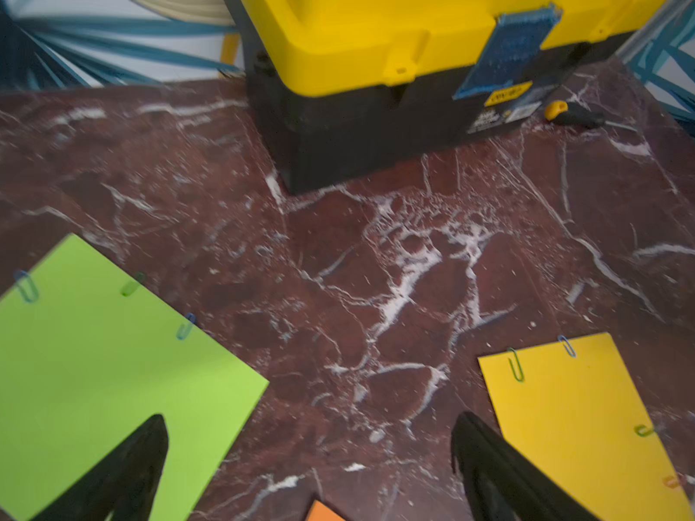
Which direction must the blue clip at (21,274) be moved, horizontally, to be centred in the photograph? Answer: right
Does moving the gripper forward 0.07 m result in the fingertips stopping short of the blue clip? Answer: Yes
